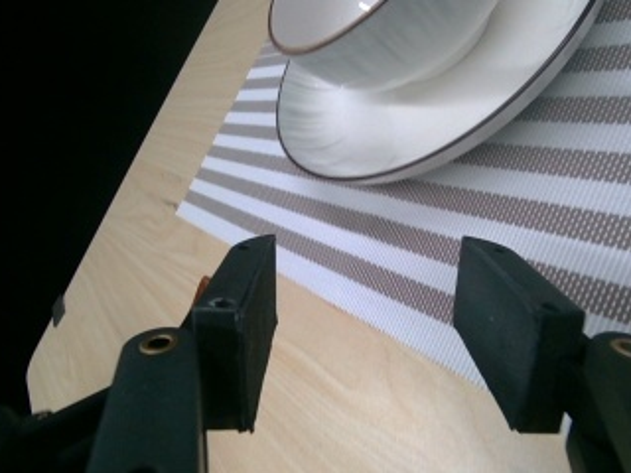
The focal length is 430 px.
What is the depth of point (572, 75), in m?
0.171
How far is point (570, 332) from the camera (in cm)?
6.8
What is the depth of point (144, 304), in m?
0.361
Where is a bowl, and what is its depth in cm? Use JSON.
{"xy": [373, 44], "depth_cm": 16.1}
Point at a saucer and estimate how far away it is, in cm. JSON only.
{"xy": [361, 136], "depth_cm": 23.4}
